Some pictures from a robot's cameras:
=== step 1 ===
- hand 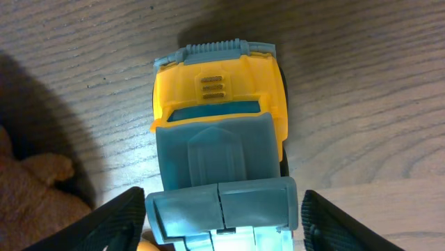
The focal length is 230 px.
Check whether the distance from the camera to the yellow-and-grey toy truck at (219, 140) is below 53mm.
No.

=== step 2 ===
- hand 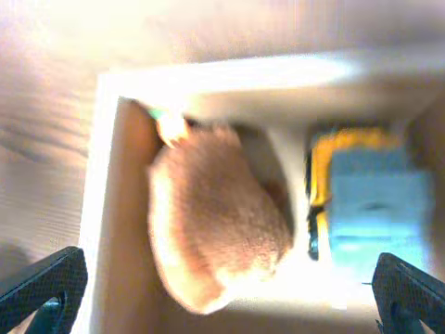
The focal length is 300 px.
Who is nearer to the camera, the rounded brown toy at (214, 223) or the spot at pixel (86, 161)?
The rounded brown toy at (214, 223).

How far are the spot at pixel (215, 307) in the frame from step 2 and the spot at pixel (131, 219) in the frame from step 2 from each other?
About 68mm.

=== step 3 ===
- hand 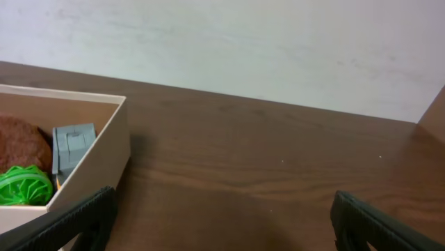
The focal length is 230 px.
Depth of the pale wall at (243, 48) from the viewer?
About 543mm.

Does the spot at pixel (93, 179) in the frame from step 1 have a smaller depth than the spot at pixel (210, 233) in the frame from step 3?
Yes.

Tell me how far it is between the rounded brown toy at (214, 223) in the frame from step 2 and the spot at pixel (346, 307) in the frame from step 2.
About 124mm.

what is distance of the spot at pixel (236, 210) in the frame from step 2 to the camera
About 157mm.

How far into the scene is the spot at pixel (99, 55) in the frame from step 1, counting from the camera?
About 126mm.

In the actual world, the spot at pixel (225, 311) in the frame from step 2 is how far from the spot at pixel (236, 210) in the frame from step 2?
About 108mm.

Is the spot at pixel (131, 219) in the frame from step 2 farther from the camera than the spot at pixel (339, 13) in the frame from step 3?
No.

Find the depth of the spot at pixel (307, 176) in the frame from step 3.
About 376mm.

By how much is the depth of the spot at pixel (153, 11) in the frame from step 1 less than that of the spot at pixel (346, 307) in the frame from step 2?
87mm.

